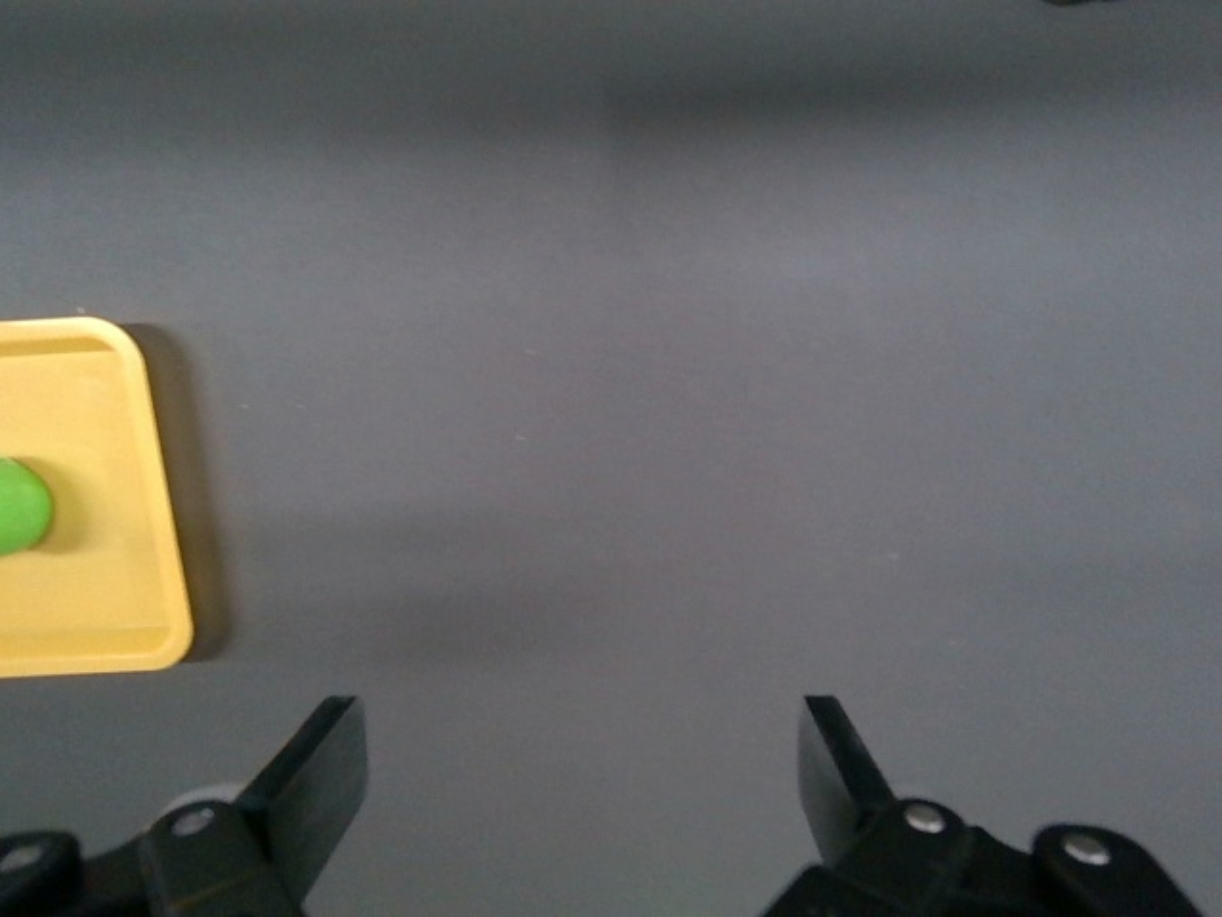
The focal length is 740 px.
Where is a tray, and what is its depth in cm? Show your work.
Position in the image: (94, 574)
Endpoints: (97, 319), (97, 673)
Size in pixels = 673 − 319 = 354 px
Actual size ≈ 26.9 cm
Depth = focal length × actual size ÷ size in pixels = 740 × 26.9 ÷ 354 = 56.2 cm
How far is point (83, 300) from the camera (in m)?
0.534
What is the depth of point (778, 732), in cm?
58.2
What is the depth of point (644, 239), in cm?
51.7
